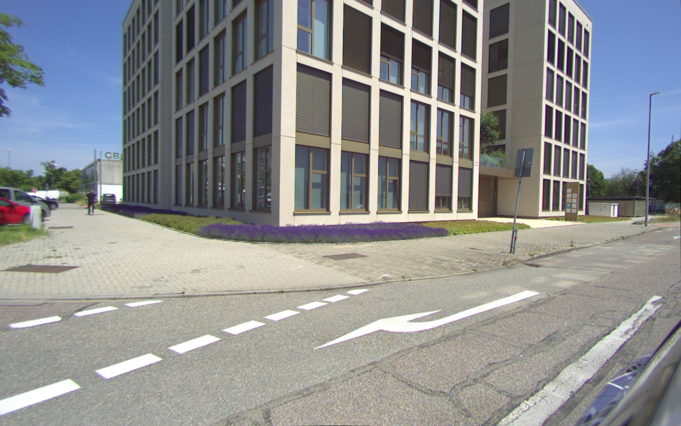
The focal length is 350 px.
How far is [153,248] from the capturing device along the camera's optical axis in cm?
1037

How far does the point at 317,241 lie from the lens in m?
12.2

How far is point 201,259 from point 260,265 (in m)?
1.66

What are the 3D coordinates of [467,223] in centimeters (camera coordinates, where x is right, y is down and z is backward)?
(804, 85, -2146)

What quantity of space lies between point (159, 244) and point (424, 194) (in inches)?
623

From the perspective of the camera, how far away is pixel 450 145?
952 inches

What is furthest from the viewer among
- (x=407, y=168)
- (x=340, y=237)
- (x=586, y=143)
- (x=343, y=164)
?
(x=586, y=143)

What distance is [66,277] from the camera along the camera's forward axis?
702 centimetres

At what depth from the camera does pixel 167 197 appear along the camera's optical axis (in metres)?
31.7

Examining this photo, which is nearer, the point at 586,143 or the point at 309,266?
the point at 309,266

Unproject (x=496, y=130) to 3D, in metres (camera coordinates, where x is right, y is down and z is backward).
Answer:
(15.67, -7.40, -34.49)

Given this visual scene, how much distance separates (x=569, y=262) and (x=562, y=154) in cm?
3241

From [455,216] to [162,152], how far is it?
82.8 ft

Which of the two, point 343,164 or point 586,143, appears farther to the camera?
point 586,143

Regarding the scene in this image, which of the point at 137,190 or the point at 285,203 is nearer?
the point at 285,203

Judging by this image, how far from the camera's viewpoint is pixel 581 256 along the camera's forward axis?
1171cm

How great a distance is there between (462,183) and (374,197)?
9119 millimetres

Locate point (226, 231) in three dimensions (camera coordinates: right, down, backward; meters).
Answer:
(-3.87, 0.78, -12.47)

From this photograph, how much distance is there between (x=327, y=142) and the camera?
17.0 m

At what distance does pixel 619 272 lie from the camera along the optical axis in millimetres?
8709

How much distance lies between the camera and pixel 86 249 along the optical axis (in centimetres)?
1000

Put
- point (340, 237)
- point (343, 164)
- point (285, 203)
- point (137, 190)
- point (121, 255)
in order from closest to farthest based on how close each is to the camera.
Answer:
point (121, 255) < point (340, 237) < point (285, 203) < point (343, 164) < point (137, 190)

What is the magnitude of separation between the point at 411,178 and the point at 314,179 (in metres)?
7.02
